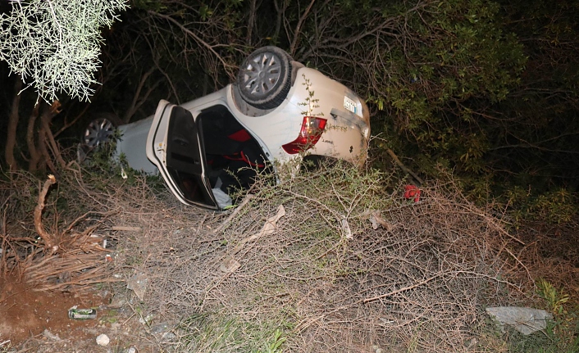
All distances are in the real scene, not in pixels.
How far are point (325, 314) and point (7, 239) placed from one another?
9.29ft

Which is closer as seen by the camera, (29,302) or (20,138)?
(29,302)

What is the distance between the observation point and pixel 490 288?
4.43 meters

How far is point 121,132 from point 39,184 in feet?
5.96

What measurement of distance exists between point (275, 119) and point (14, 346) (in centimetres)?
285

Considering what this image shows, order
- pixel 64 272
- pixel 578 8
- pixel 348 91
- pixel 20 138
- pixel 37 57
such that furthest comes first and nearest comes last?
pixel 20 138 > pixel 578 8 > pixel 348 91 > pixel 64 272 > pixel 37 57

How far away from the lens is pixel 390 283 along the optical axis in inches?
155

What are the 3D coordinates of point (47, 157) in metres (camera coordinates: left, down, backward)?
(3.15, -0.25, -6.59)

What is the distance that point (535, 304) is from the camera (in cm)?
473

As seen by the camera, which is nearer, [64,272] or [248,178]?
[64,272]

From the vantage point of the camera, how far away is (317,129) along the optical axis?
191 inches

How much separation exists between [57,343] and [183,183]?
2187 millimetres

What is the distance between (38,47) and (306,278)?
243 centimetres

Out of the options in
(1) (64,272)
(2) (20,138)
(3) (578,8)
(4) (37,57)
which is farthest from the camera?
(2) (20,138)

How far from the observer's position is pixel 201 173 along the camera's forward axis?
225 inches

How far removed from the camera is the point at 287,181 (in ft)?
13.6

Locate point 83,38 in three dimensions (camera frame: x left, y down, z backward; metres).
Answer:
(1.40, -0.94, -3.44)

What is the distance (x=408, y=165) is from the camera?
862 cm

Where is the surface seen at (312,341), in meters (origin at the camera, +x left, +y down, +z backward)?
(-0.17, 1.18, -3.62)

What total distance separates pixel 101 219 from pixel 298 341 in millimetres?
2449

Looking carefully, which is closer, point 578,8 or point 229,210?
point 229,210

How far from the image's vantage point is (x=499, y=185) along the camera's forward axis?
29.7ft

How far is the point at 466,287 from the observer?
4.23m
